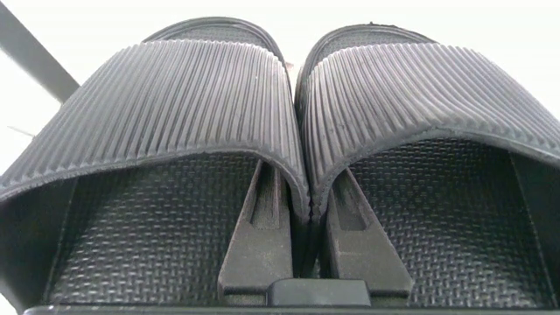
pixel (69, 43) range from camera (centimeters) = 40.0
measured depth of pixel (109, 14) (centimeters) = 40.3
pixel (118, 206) vs pixel (84, 21) closest = pixel (118, 206)
camera-to-pixel (73, 17) distance (centimeters) = 39.9
pixel (114, 17) distance from viewpoint (centimeters) = 40.3
estimated 3D distance, pixel (118, 206) to pixel (69, 43) (centimeters) = 40.7
camera range to pixel (194, 237) (centimeters) = 10.7
